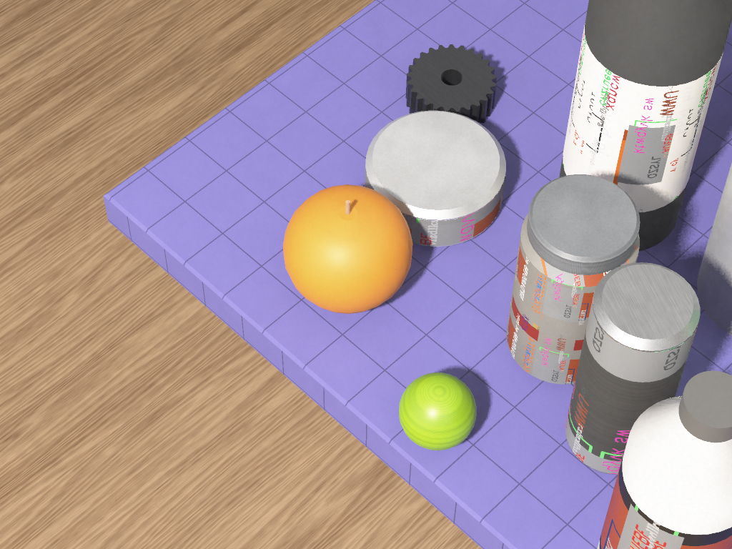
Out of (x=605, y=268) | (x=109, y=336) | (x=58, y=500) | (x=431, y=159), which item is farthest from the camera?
(x=109, y=336)

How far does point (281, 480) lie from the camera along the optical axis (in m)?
1.965

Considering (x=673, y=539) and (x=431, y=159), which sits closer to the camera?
(x=673, y=539)

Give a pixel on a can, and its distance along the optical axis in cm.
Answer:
[439, 175], 98.0 cm

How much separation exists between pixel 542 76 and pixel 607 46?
0.688ft

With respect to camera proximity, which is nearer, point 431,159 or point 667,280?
point 667,280

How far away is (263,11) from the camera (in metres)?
2.413

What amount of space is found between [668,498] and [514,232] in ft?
0.913

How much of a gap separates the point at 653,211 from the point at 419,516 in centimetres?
103.5

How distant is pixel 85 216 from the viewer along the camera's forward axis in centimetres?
219.1

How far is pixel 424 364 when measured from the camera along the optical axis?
94.4 centimetres

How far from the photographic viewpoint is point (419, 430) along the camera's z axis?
88.5cm

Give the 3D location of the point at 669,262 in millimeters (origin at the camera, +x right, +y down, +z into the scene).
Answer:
(183, -7, 987)

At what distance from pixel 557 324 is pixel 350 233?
0.126 meters

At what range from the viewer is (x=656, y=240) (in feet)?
3.250

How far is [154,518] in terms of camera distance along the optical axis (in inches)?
76.15

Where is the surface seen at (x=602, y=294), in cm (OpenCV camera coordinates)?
(11.7, 1.0, 81.0)

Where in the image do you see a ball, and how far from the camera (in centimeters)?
(437, 411), 88.0 centimeters

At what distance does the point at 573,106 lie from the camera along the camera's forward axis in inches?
36.79
